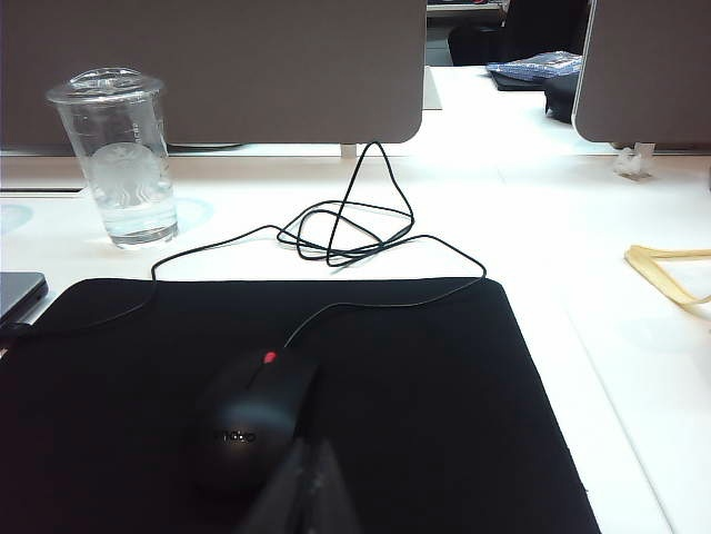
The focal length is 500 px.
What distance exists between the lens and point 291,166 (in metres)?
0.691

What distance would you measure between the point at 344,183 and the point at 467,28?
9.492ft

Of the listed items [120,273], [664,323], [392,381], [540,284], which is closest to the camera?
[392,381]

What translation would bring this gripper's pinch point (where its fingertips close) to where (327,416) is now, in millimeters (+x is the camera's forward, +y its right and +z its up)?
(201, -11, -51)

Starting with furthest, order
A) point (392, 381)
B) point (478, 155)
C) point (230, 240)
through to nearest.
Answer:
point (478, 155) > point (230, 240) > point (392, 381)

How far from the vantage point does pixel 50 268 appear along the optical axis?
46.6 centimetres

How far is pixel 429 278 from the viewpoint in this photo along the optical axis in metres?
0.428

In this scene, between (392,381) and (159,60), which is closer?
(392,381)

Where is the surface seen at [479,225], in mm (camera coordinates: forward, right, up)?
(523, 122, 41)

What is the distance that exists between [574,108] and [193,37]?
50.2 cm

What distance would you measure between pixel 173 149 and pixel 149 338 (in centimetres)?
47.1

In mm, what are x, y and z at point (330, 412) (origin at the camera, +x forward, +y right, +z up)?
(300, -19, -87)

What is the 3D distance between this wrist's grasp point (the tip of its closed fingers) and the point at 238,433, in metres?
0.177

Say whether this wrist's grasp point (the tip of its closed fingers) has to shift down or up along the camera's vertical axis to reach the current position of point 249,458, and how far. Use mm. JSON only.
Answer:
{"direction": "down", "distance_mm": 58}

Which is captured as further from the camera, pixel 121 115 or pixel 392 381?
pixel 121 115

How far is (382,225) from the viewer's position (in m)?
0.528

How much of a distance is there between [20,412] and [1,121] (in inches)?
23.53

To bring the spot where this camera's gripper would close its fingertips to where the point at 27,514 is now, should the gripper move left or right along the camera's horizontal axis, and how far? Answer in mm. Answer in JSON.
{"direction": "left", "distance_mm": 155}

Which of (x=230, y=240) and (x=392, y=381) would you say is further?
(x=230, y=240)

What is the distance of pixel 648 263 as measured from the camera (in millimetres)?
443

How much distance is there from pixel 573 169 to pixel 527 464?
48.6 cm

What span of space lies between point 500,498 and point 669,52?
24.08 inches

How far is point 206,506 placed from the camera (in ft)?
0.817

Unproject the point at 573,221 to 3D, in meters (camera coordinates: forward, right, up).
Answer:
(0.523, 0.219, 0.045)

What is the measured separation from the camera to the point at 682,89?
642mm

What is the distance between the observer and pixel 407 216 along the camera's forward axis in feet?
1.790

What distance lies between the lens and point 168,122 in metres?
0.705
